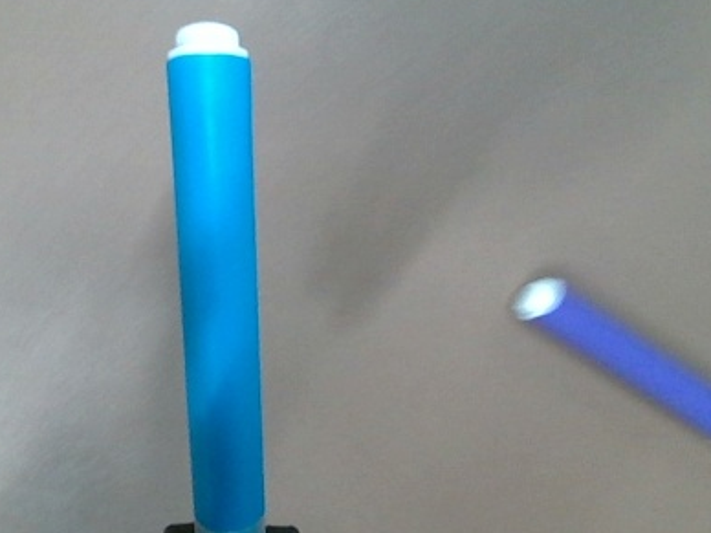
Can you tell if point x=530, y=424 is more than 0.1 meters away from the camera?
yes
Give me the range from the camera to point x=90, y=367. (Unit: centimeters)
24.3 centimeters
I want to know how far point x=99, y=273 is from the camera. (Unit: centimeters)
23.5 centimeters
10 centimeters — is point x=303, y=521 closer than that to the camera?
no
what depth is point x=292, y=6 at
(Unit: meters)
0.223 meters
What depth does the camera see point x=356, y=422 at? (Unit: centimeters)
26.1 centimeters
